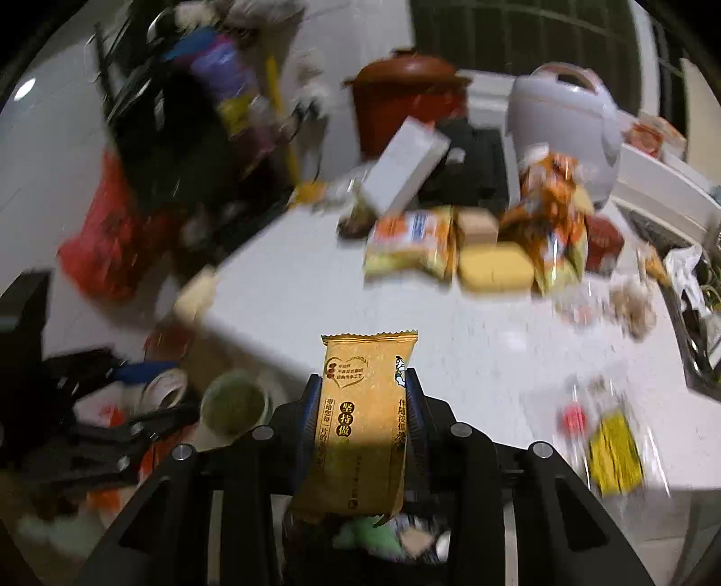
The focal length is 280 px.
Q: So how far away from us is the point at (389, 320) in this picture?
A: 21.0 centimetres
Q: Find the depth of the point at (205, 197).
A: 44.4 centimetres
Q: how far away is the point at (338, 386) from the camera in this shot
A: 11.3 centimetres
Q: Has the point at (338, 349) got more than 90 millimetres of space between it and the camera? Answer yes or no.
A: yes
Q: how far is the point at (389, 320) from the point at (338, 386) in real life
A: 10.5 centimetres
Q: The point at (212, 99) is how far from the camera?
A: 33.2 centimetres
